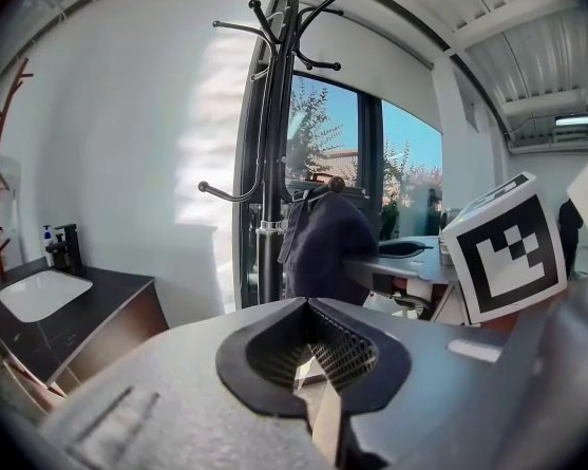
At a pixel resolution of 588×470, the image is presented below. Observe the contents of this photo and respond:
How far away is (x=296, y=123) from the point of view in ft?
2.476

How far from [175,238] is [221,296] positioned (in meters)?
0.254

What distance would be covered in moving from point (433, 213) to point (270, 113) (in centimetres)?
154.2

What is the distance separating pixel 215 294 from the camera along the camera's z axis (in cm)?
53.1

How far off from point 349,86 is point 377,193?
662 millimetres

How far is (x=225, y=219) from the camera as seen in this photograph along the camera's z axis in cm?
49.2

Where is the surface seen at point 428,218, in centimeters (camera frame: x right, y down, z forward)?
(115.2, -13.0, 111.0)

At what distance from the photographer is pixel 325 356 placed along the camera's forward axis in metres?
0.092

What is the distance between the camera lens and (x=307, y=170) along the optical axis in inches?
32.46

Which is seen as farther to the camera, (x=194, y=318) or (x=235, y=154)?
(x=194, y=318)

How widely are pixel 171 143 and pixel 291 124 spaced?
60.8 cm

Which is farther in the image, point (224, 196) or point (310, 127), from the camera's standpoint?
point (310, 127)

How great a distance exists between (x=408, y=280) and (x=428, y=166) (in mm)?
1449

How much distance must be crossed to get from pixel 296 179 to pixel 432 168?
1187 mm

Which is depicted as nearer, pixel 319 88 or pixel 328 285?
pixel 328 285

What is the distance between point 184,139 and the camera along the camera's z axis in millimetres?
409

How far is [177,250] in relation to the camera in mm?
474

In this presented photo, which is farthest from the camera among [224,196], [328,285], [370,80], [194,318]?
[370,80]

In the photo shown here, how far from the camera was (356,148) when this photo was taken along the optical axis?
86.4 centimetres

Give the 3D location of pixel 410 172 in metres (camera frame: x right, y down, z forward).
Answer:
(0.856, -0.452, 0.955)

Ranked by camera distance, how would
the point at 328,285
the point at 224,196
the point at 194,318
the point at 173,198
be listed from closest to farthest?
the point at 328,285 → the point at 224,196 → the point at 173,198 → the point at 194,318

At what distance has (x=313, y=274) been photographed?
0.573ft

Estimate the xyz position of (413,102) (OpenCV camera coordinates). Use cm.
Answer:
(86.0, -95.1, 75.5)
